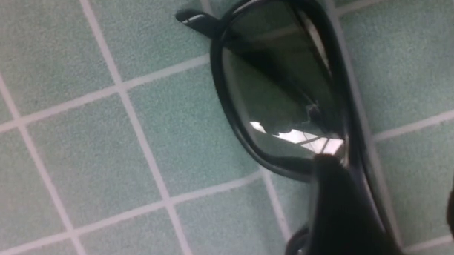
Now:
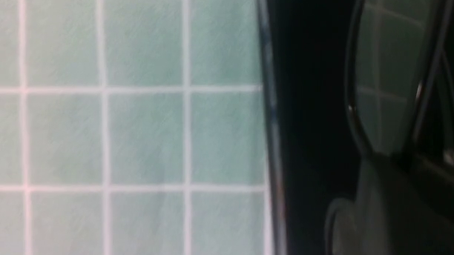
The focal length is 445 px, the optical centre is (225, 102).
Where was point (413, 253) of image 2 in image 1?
on the gripper
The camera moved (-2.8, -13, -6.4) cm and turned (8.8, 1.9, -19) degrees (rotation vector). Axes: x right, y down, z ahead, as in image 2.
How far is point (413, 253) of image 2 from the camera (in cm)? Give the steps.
Same point in image 1: it moves with the camera, so can't triangulate
Depth by eye: about 7.4 cm
